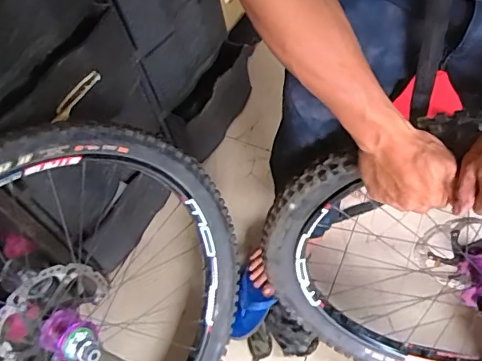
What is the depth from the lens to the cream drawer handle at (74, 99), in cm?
78.3
